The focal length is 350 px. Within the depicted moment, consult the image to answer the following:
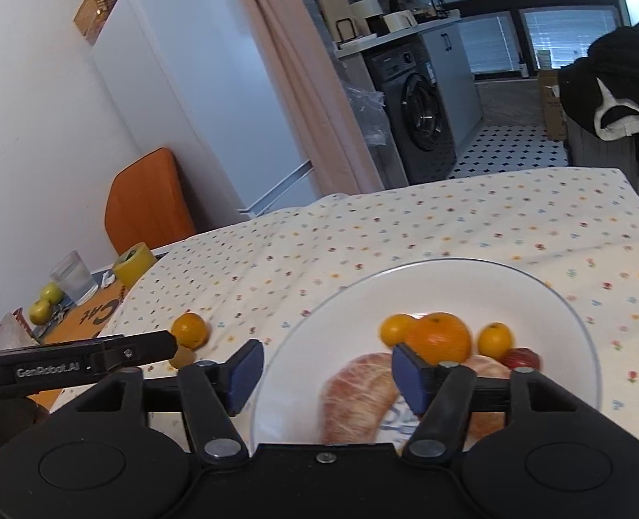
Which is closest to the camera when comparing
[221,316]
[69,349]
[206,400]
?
[206,400]

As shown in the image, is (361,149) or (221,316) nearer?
(221,316)

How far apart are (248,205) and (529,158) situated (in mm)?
1685

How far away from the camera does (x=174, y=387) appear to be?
85 millimetres

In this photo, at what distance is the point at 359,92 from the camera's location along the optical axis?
1304 mm

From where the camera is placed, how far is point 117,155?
1.194m

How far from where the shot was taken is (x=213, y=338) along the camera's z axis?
347mm

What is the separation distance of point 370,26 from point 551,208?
1869 millimetres

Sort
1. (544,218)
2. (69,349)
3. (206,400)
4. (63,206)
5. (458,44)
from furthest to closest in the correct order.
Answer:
(458,44) → (63,206) → (544,218) → (69,349) → (206,400)

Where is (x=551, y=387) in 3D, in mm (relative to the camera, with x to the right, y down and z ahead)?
(60, 33, 71)

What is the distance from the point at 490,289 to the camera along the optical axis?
8.50 inches

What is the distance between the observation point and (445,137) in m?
1.867

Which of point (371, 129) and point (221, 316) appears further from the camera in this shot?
point (371, 129)

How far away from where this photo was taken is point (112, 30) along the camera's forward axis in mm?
815

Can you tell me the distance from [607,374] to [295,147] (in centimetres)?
114.9

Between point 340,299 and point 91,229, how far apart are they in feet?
4.260

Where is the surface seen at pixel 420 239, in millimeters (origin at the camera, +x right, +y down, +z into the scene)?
(102, -20, 341)

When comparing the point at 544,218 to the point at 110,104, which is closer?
the point at 544,218

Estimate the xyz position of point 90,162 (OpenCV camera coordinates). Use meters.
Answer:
(-0.904, -0.388, 1.122)

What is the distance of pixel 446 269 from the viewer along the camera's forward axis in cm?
24.1

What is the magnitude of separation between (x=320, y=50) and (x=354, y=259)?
1.024 meters

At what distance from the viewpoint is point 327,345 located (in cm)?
24.6

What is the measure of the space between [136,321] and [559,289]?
495 mm
